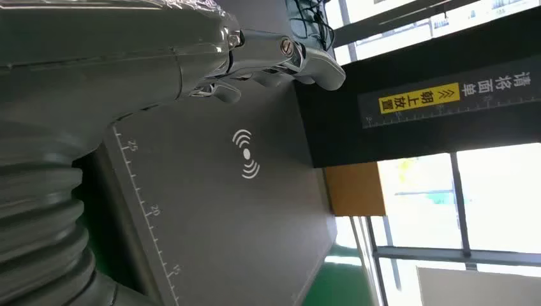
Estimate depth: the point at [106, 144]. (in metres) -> 0.158 m
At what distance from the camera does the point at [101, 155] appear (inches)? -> 6.1 in
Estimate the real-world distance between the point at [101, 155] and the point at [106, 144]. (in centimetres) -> 0.7 cm
